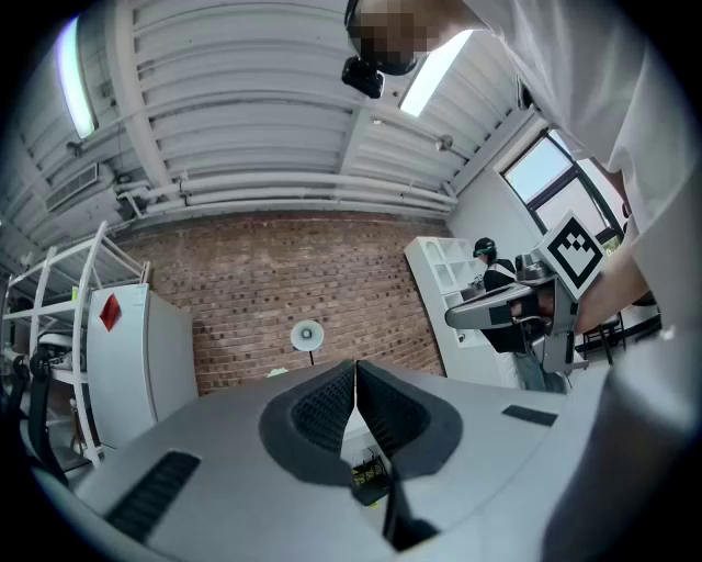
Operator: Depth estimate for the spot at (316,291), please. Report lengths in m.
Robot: Approx. 1.41 meters
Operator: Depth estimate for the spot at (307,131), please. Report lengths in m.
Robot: Approx. 1.26 meters
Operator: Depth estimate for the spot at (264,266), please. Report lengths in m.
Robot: Approx. 1.33 meters
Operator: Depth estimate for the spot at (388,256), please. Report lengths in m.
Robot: Approx. 1.88 meters
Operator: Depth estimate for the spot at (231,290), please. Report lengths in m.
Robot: Approx. 1.15 meters
